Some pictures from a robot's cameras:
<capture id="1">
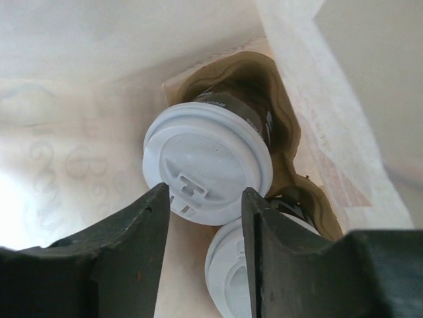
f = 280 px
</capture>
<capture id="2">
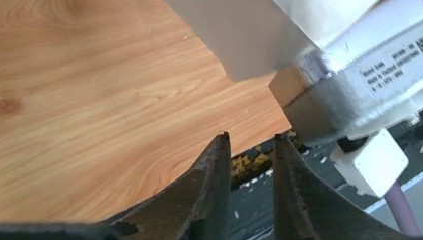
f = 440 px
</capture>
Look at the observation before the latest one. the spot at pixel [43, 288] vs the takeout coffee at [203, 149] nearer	The spot at pixel [43, 288].
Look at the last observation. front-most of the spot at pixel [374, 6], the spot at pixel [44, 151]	The spot at pixel [374, 6].
